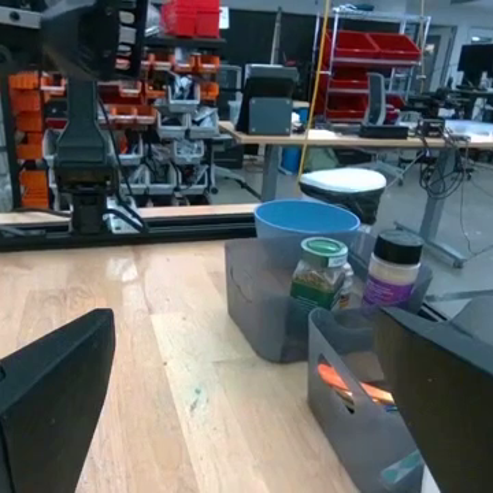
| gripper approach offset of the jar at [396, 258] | 0.31m |
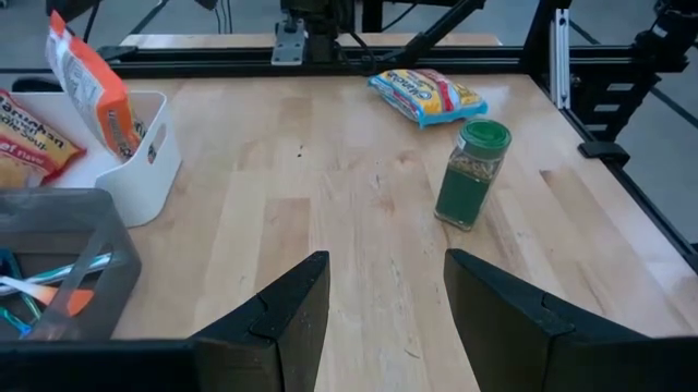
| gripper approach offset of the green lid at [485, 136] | 0.21m |
